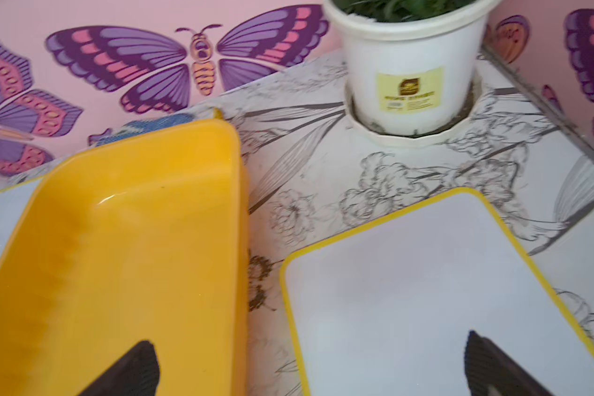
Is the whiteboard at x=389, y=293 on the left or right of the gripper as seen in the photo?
right
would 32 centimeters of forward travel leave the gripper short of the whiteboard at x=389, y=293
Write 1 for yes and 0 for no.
0
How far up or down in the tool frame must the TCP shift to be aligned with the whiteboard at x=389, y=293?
down 12.2 centimeters
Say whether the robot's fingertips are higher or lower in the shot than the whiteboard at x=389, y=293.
lower
